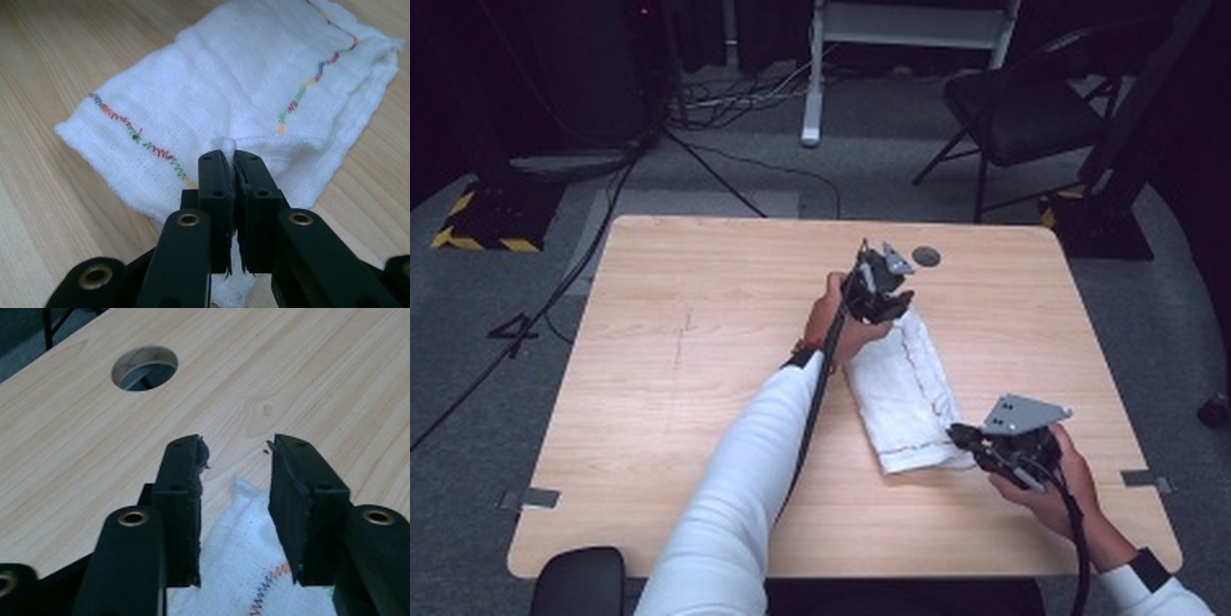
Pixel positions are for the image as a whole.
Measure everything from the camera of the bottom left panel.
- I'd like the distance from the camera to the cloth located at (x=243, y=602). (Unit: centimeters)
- 15 centimeters.
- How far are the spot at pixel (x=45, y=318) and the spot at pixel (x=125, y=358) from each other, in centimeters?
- 95 centimeters.
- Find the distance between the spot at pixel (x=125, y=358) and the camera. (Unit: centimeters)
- 27 centimeters.
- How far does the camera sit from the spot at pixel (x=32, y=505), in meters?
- 0.20 meters.
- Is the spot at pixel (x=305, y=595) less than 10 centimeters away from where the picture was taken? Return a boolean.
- False
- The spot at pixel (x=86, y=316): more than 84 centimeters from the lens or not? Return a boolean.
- True
